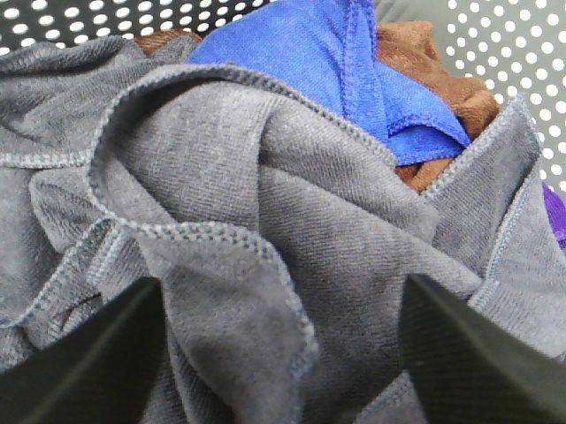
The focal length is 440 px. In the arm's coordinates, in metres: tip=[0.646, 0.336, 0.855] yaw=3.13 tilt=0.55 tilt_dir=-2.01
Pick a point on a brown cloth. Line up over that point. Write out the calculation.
Brown cloth: pixel (408, 48)
Going straight down, the gripper lands at: (281, 307)
Offset right in the picture ≈ 0.096 m
Offset up in the picture ≈ 0.128 m
Picture right, in the arm's axes = (cos(yaw), sin(yaw)) = (cos(3.13), sin(3.13)) = (-1.000, 0.012)
Picture up, in the arm's axes = (-sin(yaw), cos(yaw)) = (-0.012, -1.000)
Move = offset right × picture right + offset up × picture up = 0.096 × (-1.000, 0.012) + 0.128 × (-0.012, -1.000) = (-0.098, -0.127) m
Target = tip + move = (0.646, 0.336) + (-0.098, -0.127) = (0.548, 0.209) m
Length of the move = √((-0.098)² + (-0.127)²) = 0.160 m
Lined up before the move (within 0.02 m)? 0.160 ≥ 0.02, so no
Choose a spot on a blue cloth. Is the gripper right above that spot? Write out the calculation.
Blue cloth: pixel (317, 46)
Going straight down, the gripper lands at: (281, 307)
Offset right in the picture ≈ 0.033 m
Offset up in the picture ≈ 0.109 m
Picture right, in the arm's axes = (cos(yaw), sin(yaw)) = (cos(3.13), sin(3.13)) = (-1.000, 0.012)
Picture up, in the arm's axes = (-sin(yaw), cos(yaw)) = (-0.012, -1.000)
Move = offset right × picture right + offset up × picture up = 0.033 × (-1.000, 0.012) + 0.109 × (-0.012, -1.000) = (-0.034, -0.109) m
Target = tip + move = (0.646, 0.336) + (-0.034, -0.109) = (0.612, 0.227) m
Length of the move = √((-0.034)² + (-0.109)²) = 0.114 m
Lined up (within 0.02 m)? 0.114 ≥ 0.02, so no
